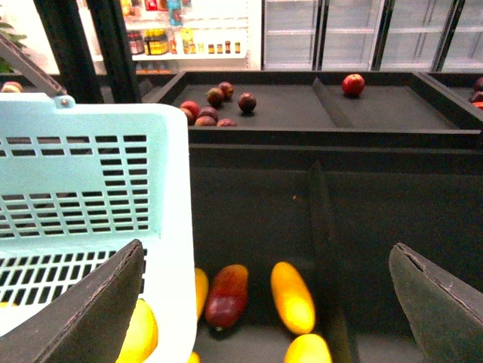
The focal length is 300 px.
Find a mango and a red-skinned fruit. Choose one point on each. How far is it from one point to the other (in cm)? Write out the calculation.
Mango: at (293, 297), depth ≈ 48.1 cm
Red-skinned fruit: at (227, 296), depth ≈ 47.2 cm
Offset across the image ≈ 10.6 cm
Depth offset = 48.1 - 47.2 = 0.9 cm
Distance = √(offset across the image² + depth offset²) = √(10.6² + 0.9²) = 10.6 cm
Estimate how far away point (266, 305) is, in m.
0.515
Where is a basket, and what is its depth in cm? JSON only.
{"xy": [91, 136], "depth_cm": 32.9}
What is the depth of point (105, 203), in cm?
38.3
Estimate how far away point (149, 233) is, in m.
0.420
